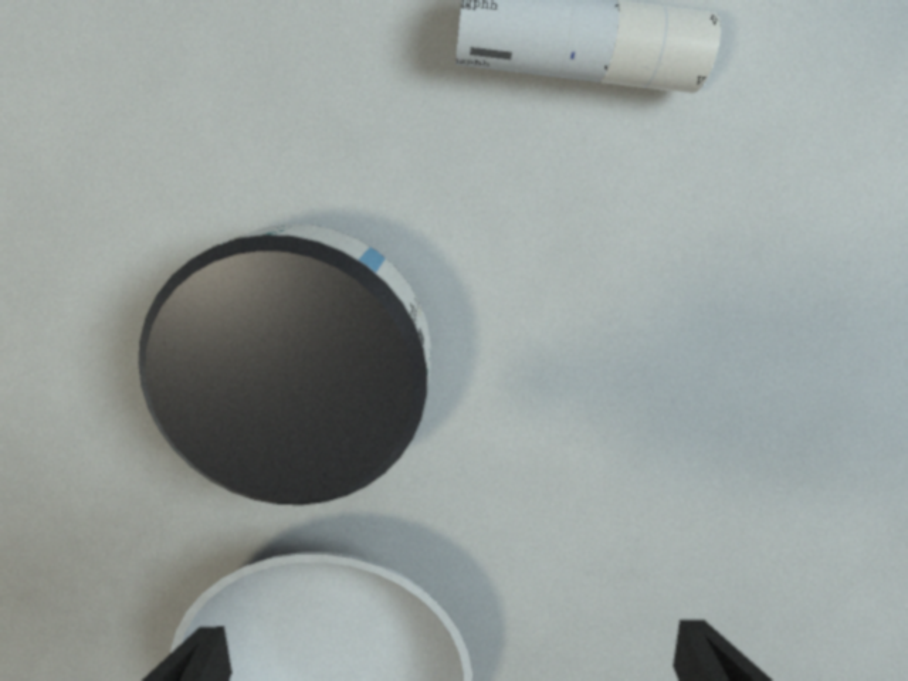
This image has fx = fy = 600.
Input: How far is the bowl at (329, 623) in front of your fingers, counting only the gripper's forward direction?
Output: Approx. 4.3 in.
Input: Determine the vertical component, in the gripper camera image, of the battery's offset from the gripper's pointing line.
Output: Offset is 4.1 in up.
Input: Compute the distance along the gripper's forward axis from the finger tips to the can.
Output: 3.2 in or so.
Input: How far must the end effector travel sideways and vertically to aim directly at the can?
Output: Just 1.8 in left and 0.7 in up.
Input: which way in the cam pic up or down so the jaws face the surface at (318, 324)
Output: It has to go up to point at the surface at (318, 324).
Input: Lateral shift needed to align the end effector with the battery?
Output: About 1.5 in right, I think.
